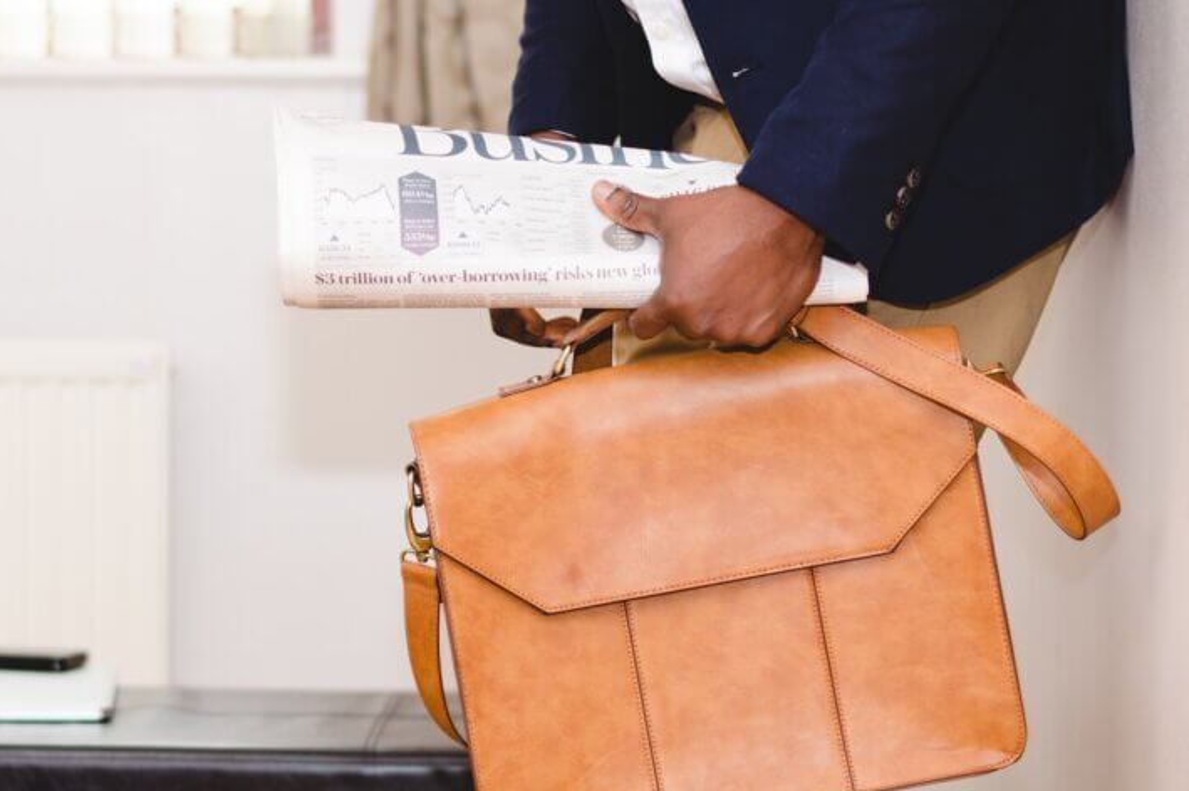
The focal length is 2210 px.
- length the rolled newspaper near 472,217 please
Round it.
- 0.4 m.
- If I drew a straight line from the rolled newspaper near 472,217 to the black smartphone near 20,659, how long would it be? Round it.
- 0.9 m.
